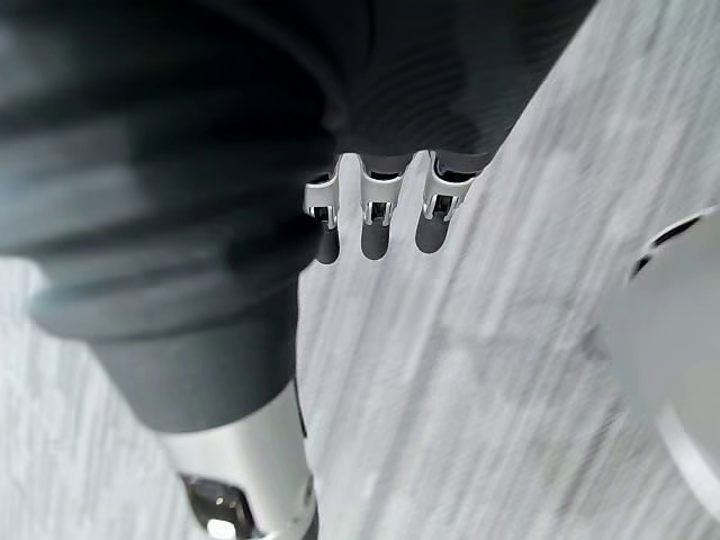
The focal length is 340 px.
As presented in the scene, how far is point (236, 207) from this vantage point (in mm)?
49

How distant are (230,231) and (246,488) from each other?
5.4 cm

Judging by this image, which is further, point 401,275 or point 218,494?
point 401,275

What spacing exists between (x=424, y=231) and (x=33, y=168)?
0.16 metres

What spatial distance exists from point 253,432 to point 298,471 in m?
0.02

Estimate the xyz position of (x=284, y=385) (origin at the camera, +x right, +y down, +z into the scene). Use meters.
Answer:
(-0.014, 0.021, 0.070)

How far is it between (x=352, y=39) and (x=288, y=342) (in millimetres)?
54

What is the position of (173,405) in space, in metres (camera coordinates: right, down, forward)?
(-0.032, 0.021, 0.060)

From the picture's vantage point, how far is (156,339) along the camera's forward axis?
54 millimetres

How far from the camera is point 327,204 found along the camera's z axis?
15.4 cm

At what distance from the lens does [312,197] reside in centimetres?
14.4

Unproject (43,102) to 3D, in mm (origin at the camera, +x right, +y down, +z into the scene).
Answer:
(-35, -20, 38)

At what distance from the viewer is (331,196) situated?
0.503 ft

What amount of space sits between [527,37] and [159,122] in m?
0.06

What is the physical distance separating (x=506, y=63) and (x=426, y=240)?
12.4cm

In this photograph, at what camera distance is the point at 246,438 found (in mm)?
66

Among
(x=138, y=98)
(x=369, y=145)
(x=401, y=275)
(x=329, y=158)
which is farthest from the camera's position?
(x=401, y=275)

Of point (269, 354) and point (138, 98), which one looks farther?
point (269, 354)

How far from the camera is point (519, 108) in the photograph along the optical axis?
0.08 meters

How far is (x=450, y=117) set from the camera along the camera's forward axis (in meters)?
0.08

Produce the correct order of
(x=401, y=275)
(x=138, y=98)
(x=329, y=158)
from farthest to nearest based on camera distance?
1. (x=401, y=275)
2. (x=329, y=158)
3. (x=138, y=98)

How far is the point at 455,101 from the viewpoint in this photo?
73 millimetres

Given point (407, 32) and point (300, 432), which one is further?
point (300, 432)
